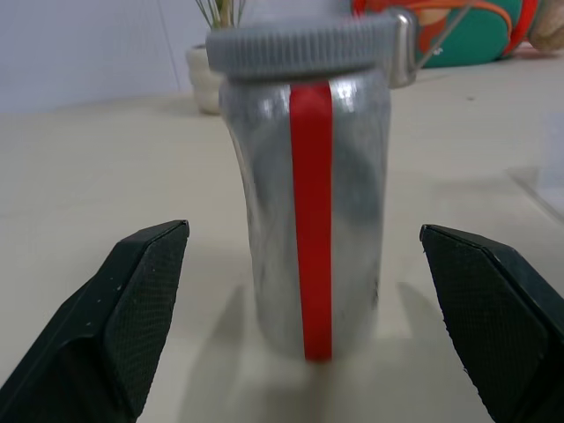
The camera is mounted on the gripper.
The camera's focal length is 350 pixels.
**Question:** Could you estimate how far the spot at pixel [278, 282] is from the camera?
**Answer:** About 10.5 cm.

**Question:** For this image, determine the depth of the spot at pixel [204, 368].
**Answer:** About 11.4 cm.

**Question:** Give a pixel on a grey lid, and its distance along the optical axis in cm.
**Answer:** [300, 45], 7.2 cm

